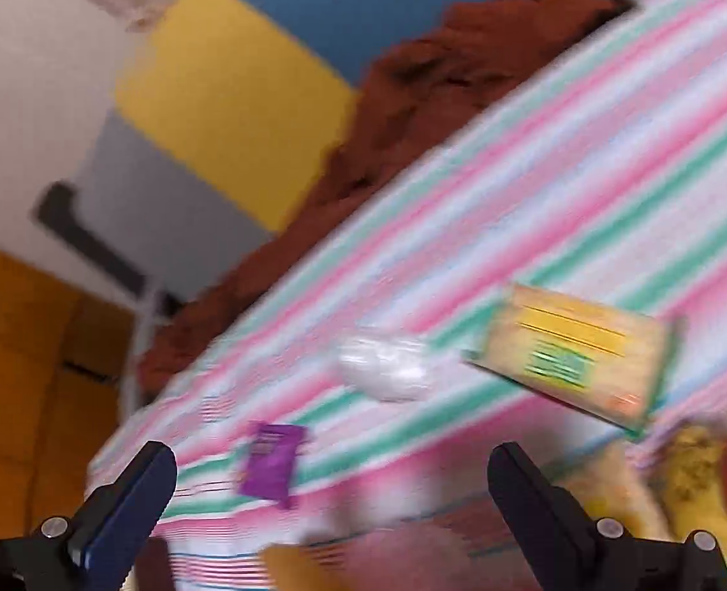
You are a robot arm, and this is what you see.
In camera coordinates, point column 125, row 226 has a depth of 91.1 cm.
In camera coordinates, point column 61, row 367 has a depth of 105.8 cm.
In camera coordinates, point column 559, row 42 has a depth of 33.1 cm.
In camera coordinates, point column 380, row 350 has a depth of 23.8 cm.
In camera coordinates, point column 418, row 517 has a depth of 19.4 cm.
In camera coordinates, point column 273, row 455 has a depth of 26.7 cm.
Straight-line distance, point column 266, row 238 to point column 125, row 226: 40.2 cm.
